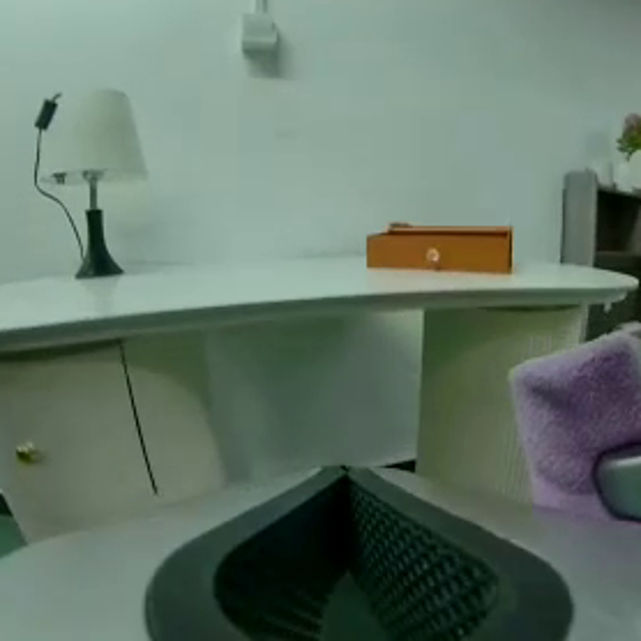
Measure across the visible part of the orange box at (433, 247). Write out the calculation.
Actual size ≈ 23.5 cm
Edge pixels: (367, 244), (510, 251)
Size in the image = √((510 − 367)² + (251 − 244)²) = 143 px
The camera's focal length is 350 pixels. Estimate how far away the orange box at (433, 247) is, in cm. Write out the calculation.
Depth = focal length × actual size / size in the image = 350 × 23.5 / 143 = 57.5 cm
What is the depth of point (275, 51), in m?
0.776
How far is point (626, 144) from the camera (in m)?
1.001
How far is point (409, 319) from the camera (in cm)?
97.9
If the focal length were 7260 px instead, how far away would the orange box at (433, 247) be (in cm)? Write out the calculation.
Depth = focal length × actual size / size in the image = 7260 × 23.5 / 143 = 1193.1 cm
